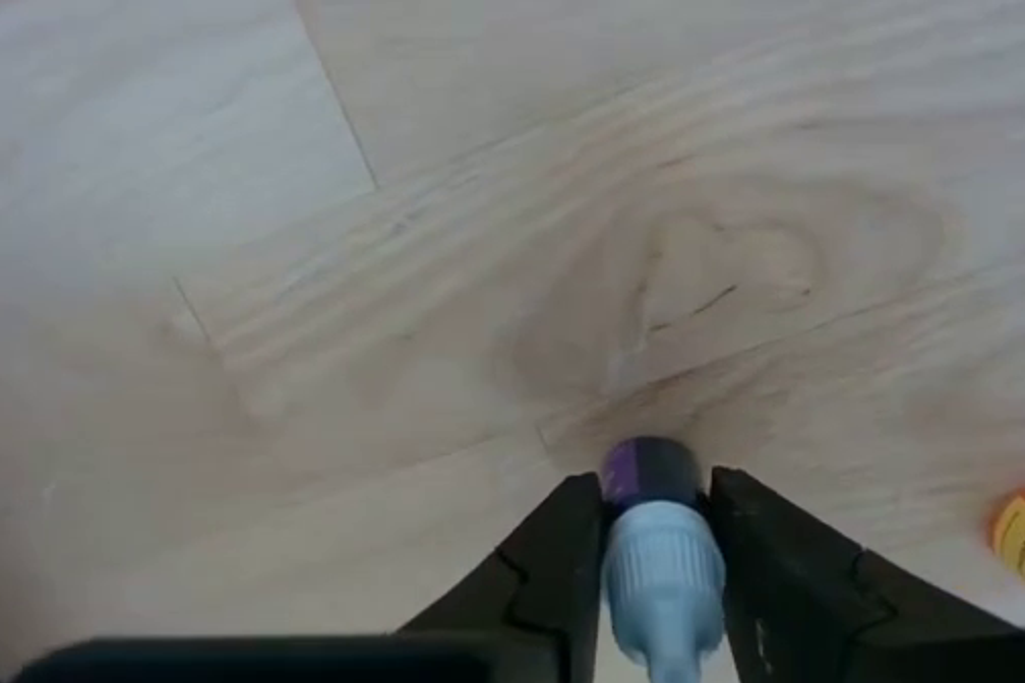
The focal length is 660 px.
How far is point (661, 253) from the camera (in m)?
0.112
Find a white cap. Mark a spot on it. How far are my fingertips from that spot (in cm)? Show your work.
Where the fingertips would meet: at (648, 488), depth ~ 11.0 cm
White cap: at (666, 570), depth ~ 8.3 cm
Forward = object depth - fingertip depth = 8.3 - 11.0 = -2.7 cm
Right of the fingertips ~ 0.0 cm
Down from the fingertips ~ 0.6 cm
Straight-line distance = sqrt(forward**2 + right**2 + down**2) = sqrt((-2.7)**2 + 0.0**2 + 0.6**2) = 2.8 cm
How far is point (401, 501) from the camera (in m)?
0.127
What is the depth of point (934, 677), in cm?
4.7
